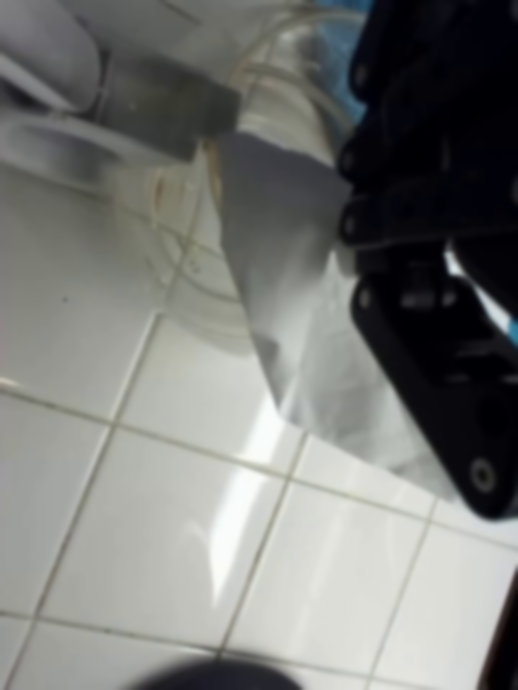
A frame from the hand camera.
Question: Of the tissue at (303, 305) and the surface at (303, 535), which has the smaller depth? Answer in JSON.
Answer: {"value": "tissue at (303, 305)"}

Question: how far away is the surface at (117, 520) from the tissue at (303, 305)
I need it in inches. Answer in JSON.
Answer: {"value_in": 8.1}

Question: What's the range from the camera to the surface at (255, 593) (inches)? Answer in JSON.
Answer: {"value_in": 13.3}

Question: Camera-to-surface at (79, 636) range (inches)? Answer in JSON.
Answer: {"value_in": 12.1}

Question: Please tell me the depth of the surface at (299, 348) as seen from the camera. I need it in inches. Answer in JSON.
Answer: {"value_in": 6.8}

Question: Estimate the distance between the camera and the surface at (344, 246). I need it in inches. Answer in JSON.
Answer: {"value_in": 5.6}

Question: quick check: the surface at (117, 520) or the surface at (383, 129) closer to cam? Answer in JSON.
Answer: {"value": "surface at (383, 129)"}

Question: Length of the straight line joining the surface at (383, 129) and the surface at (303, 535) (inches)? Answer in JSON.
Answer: {"value_in": 11.4}

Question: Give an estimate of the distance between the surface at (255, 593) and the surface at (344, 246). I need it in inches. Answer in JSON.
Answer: {"value_in": 10.6}

